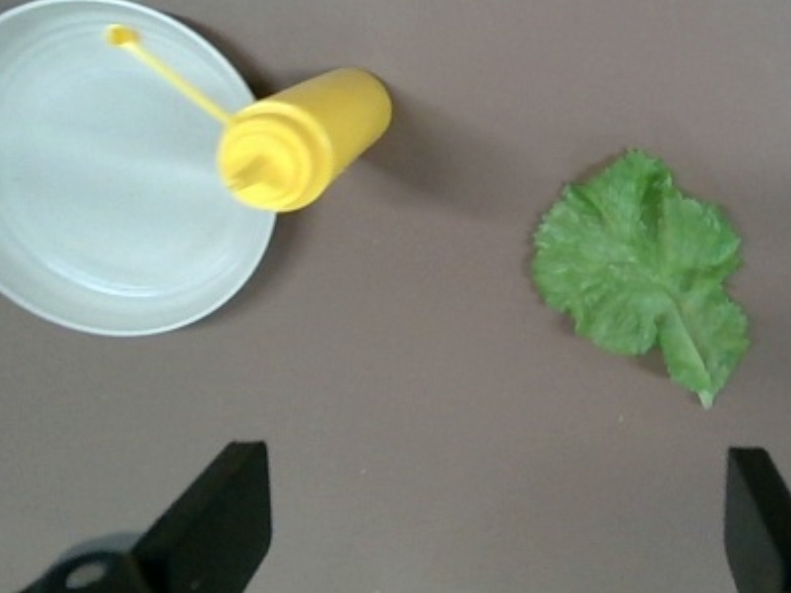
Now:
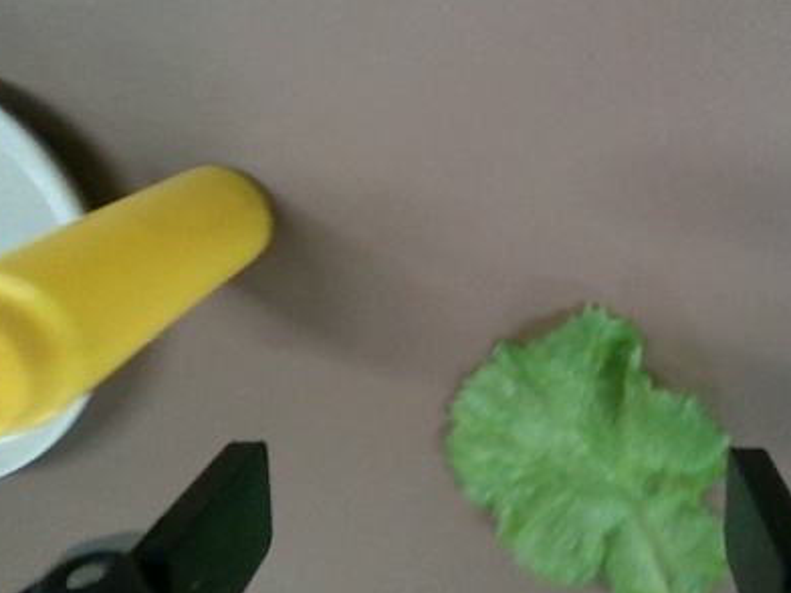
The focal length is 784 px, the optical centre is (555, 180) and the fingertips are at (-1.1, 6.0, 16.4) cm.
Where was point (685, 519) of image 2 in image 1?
[712, 306]
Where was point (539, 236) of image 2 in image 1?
[590, 101]
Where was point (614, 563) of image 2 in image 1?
[664, 339]
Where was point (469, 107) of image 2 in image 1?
[532, 9]
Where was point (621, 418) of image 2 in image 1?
[660, 231]
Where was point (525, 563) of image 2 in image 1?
[599, 344]
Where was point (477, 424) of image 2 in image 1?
[554, 247]
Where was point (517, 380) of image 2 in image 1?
[581, 211]
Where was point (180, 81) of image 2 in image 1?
[317, 6]
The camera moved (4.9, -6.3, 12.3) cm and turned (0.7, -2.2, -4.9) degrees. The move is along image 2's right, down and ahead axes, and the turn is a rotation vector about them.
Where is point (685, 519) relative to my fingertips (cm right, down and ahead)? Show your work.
Same point in image 1: (712, 306)
Lens distortion: small
With the camera's turn undone = (712, 306) rotated by (-0.7, 2.2, 4.9) degrees = (732, 331)
Shift in y = 331 - 519 = -188 px
Pixels from centre = 331 - 180 = 151 px
Depth = (focal length × move down - pixels from centre × move ahead) / shift = (784 × (-6.3) - 151 × 12.3) / (-188) = (-4939.2 - 1857.3) / (-188) = -6796.5 / (-188) = 36.2 cm
Right of the camera = (x - centre x) × depth / focal length = (685 - 555) × 36.2 / 784 = 6.0 cm
Down from the camera = (y - centre y) × depth / focal length = (519 - 180) × 36.2 / 784 = 15.7 cm
Offset = (right, down, depth) - fingertips = (6.0, 15.7, 36.2) - (-1.1, 6.0, 16.4) = (7.1, 9.7, 19.8) cm
Would closing now pinch that exact spot? no
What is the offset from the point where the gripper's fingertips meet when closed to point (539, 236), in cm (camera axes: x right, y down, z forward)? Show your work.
Same point in image 1: (590, 101)
Lens distortion: small
With the camera's turn undone = (590, 101) rotated by (-0.7, 2.2, 4.9) degrees = (626, 115)
Shift in y = 115 - 236 = -121 px
Pixels from centre = 115 - 180 = -65 px
Depth = (focal length × move down - pixels from centre × move ahead) / shift = (784 × (-6.3) - (-65) × 12.3) / (-121) = (-4939.2 - (-799.5)) / (-121) = -4139.7 / (-121) = 34.2 cm
Right of the camera = (x - centre x) × depth / focal length = (539 - 555) × 34.2 / 784 = -0.7 cm
Down from the camera = (y - centre y) × depth / focal length = (236 - 180) × 34.2 / 784 = 2.4 cm
Offset = (right, down, depth) - fingertips = (-0.7, 2.4, 34.2) - (-1.1, 6.0, 16.4) = (0.4, -3.6, 17.8) cm
Would closing now pinch that exact spot? no
